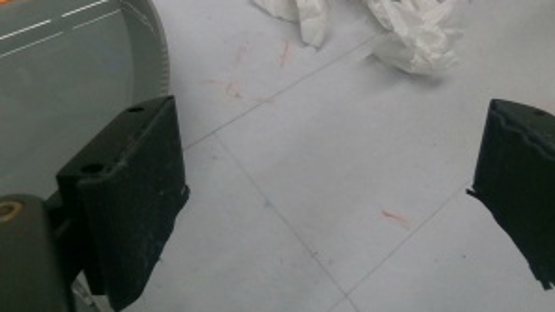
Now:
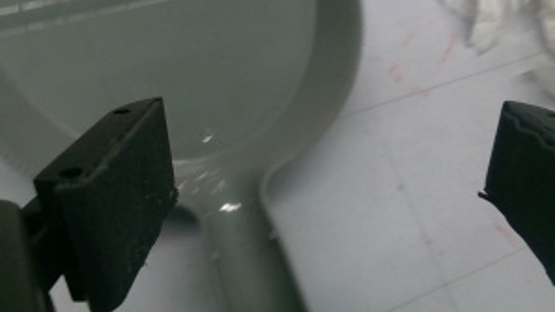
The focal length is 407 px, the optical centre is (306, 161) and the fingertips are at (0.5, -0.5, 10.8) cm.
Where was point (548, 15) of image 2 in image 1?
out of view
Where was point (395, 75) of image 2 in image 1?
[233, 93]
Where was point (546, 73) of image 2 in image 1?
[384, 49]
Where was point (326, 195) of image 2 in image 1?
[183, 238]
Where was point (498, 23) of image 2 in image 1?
[323, 16]
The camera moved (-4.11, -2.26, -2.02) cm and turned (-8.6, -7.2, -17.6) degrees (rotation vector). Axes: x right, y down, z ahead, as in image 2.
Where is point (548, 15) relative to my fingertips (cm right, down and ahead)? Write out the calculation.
Same point in image 1: out of view, so can't triangulate
Estimated depth ≈ 22.6 cm
Right of the camera ≈ 13.6 cm
Down from the camera ≈ -8.2 cm
From the fingertips = (right, down, depth) − fingertips = (13.6, -8.2, 22.6) − (0.5, -0.5, 10.8) = (13.1, -7.7, 11.8) cm
If I closed now, would that point be between the fingertips? no
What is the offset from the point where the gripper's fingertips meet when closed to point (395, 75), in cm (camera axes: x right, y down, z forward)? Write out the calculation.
Same point in image 1: (233, 93)
Lens distortion: small
Corrected for the turn = (233, 93) rotated by (8.6, 7.2, 17.6) degrees = (316, 18)
Parallax in x = 316 − 395 = -79 px
Pixels from centre = 316 − 306 = 10 px
Depth = (focal length × move right − pixels from centre × move ahead) ÷ parallax = (407 × (-4.11) − 10 × (-2.02)) ÷ (-79) = (-1672.77 − (-20.2)) ÷ (-79) = -1652.57 ÷ (-79) = 20.9 cm
Right of the camera = (x − centre x) × depth ÷ focal length = (395 − 306) × 20.9 ÷ 407 = 4.6 cm
Down from the camera = (y − centre y) × depth ÷ focal length = (75 − 161) × 20.9 ÷ 407 = -4.4 cm
From the fingertips = (right, down, depth) − fingertips = (4.6, -4.4, 20.9) − (0.5, -0.5, 10.8) = (4.1, -3.9, 10.1) cm
If I closed now, would that point be between the fingertips? no
